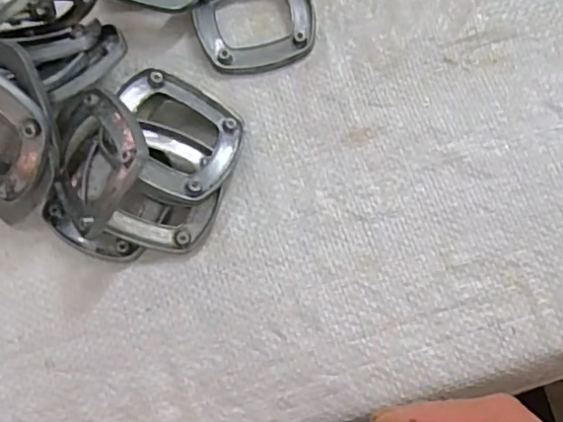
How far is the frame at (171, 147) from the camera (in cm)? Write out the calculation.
Edges: (169, 73), (169, 202)
Real span ≈ 6.1 cm
Span in the image = 202 − 73 = 129 px
Focal length ≈ 570 px
Depth = focal length × real span ÷ span in the image = 570 × 6.1 ÷ 129 = 27.0 cm
